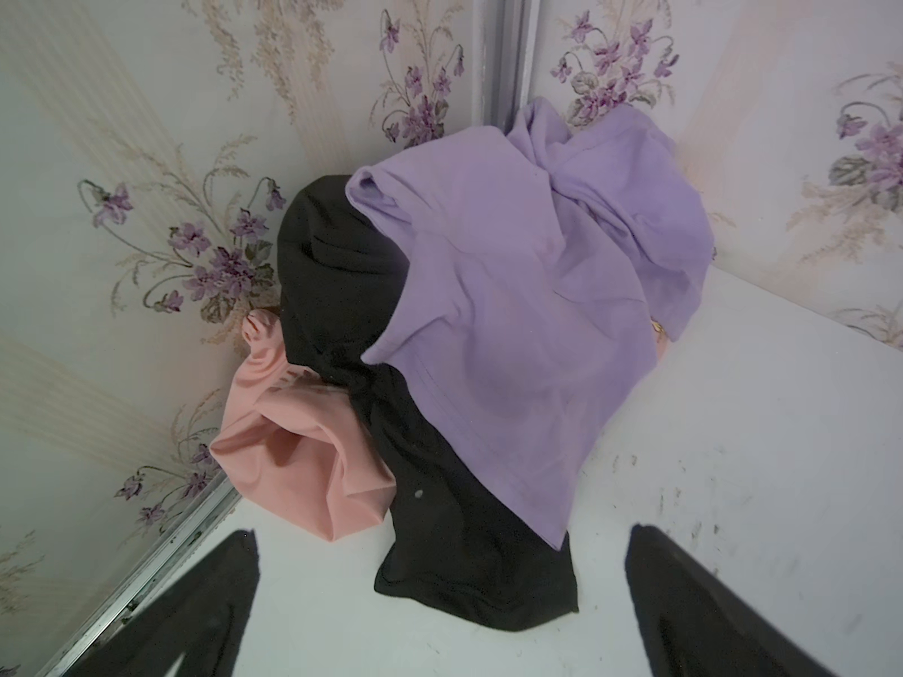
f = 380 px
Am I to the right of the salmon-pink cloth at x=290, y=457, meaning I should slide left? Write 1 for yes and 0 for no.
1
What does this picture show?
Crumpled purple, black and pink cloths lie piled on a white surface in a corner with flowered walls, with dark gripper fingers at the bottom edge.
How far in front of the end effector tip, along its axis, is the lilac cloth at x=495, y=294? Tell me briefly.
It's 19.0 cm.
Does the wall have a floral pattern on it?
Yes, it has flowers.
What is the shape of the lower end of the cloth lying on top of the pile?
It tapers down to a pointed corner.
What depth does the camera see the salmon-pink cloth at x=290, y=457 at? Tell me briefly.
Somewhere near 27.6 cm.
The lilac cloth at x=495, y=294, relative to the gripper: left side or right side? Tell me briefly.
The answer is right.
